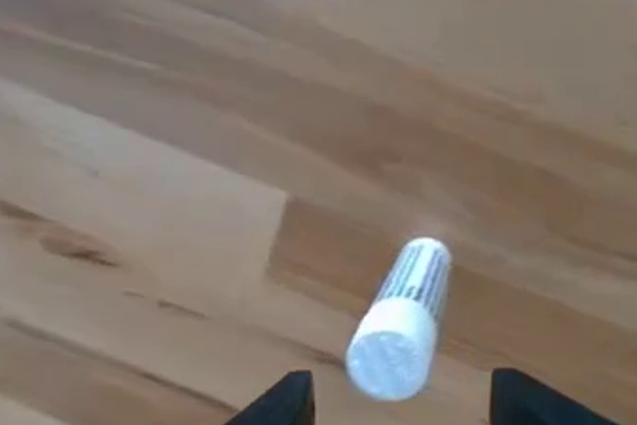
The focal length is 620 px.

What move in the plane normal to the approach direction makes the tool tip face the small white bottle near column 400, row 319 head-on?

0.1 centimeters to the left, 0.4 centimeters up

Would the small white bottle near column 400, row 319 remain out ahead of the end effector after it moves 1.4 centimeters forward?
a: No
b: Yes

b

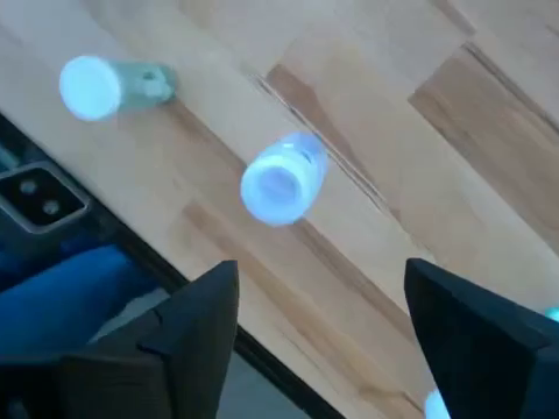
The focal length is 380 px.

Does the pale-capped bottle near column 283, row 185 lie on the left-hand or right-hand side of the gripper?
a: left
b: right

a

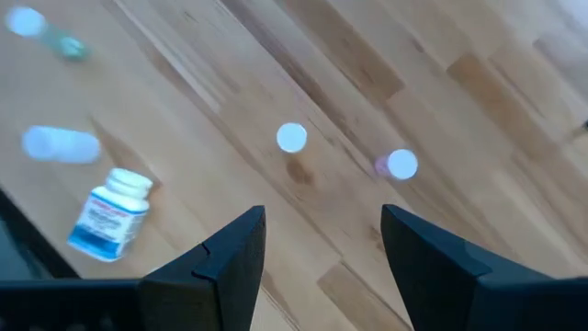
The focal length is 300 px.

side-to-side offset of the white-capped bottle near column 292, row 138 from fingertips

1.8 centimeters to the left

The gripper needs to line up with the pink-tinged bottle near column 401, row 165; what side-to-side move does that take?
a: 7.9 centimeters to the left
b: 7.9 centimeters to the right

b

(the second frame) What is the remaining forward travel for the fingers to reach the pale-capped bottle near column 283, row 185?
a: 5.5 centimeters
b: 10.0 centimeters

a

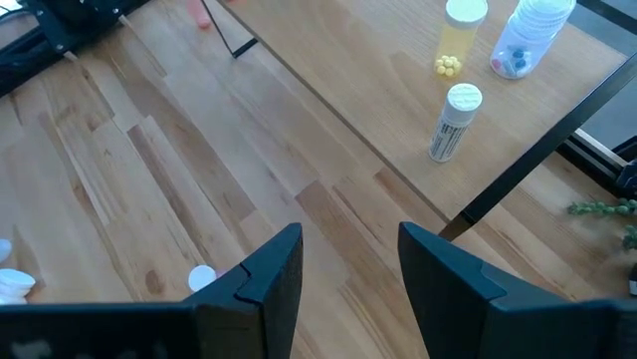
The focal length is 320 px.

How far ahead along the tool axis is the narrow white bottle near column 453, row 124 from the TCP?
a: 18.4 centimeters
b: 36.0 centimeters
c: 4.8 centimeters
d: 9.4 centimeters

d

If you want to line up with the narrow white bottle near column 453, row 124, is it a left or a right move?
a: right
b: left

a

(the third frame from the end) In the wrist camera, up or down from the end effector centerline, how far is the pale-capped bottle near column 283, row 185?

1.0 centimeters up

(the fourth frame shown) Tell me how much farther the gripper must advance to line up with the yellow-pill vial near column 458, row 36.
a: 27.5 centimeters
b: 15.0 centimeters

b

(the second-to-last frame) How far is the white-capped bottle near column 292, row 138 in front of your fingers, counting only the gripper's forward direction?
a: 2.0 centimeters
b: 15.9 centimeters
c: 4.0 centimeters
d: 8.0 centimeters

b

